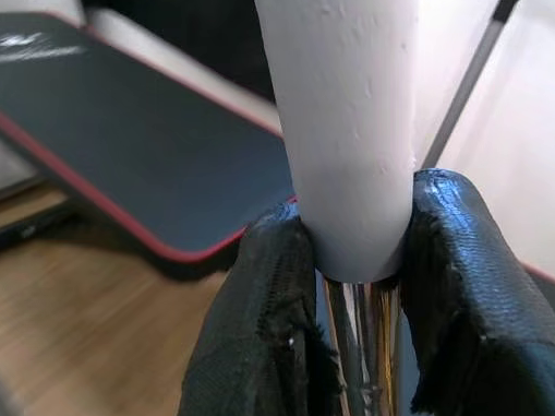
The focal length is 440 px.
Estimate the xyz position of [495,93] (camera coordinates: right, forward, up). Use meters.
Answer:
(0.345, 0.672, 0.181)

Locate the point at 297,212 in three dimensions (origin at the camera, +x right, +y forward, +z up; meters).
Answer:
(0.004, 0.083, -0.001)

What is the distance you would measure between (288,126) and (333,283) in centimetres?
3.3

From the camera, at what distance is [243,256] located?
7.9 cm

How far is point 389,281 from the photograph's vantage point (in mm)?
85

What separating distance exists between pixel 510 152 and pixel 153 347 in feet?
2.465

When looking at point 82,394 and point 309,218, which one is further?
point 82,394

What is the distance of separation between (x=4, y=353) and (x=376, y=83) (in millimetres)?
978

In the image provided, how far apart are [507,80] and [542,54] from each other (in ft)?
0.191

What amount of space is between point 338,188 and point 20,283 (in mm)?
1042

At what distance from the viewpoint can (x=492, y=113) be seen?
2.250 feet

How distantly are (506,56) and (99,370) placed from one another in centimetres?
88.6

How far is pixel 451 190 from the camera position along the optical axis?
7.8 centimetres

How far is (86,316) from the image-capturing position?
920 mm

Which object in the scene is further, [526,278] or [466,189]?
[466,189]

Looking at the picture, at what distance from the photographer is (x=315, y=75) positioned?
63mm

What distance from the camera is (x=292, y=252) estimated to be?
0.244 ft

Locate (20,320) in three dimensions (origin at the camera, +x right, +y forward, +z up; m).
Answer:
(-0.497, 0.888, -0.217)

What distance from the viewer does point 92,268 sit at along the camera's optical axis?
40.01 inches

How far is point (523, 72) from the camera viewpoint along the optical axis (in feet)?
2.091

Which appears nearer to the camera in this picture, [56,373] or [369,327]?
[369,327]

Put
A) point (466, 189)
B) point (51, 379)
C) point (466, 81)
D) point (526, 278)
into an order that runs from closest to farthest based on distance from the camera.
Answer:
point (526, 278), point (466, 189), point (466, 81), point (51, 379)

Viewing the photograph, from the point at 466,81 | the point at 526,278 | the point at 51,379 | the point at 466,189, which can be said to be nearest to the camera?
the point at 526,278
